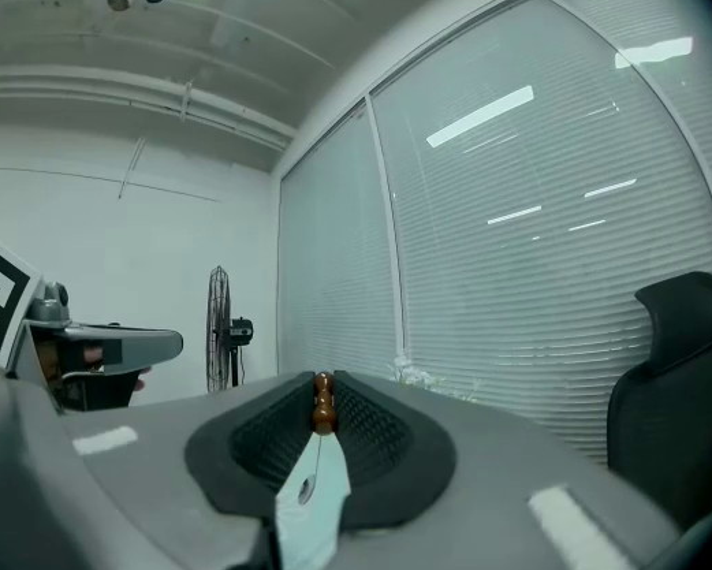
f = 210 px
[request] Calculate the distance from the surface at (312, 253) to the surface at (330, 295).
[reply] 1.1 ft
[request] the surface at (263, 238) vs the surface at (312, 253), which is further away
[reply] the surface at (263, 238)
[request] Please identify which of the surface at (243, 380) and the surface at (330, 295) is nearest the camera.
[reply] the surface at (330, 295)
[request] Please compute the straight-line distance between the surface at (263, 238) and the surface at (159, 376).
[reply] 4.6 ft
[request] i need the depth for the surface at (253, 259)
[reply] 5.3 ft
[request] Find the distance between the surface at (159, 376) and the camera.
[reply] 3.4 ft
